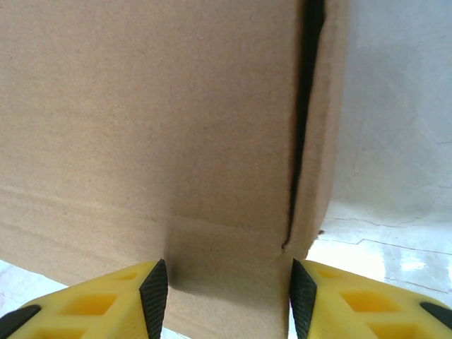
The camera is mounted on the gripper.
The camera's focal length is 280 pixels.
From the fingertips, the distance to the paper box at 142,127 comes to 2 inches.
